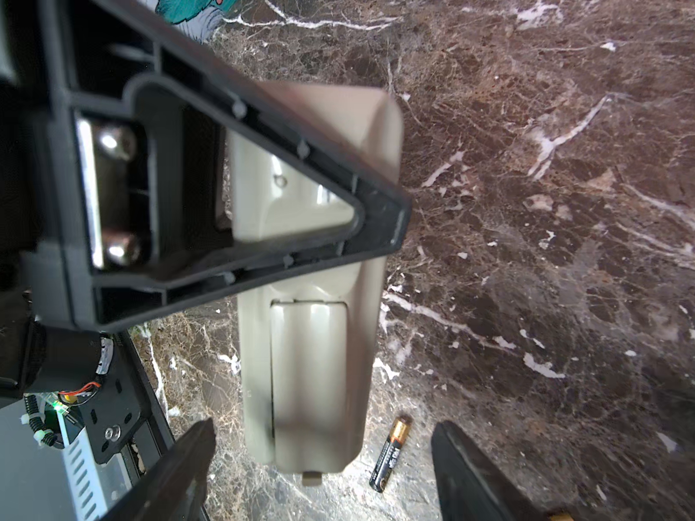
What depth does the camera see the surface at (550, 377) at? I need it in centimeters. 18.3 cm
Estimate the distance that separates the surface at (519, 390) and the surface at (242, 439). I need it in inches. 8.0 in
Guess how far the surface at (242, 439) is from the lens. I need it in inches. 8.9 in
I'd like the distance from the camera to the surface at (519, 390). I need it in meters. 0.185 m
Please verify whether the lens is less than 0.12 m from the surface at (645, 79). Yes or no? no
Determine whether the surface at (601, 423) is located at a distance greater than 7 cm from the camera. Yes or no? yes
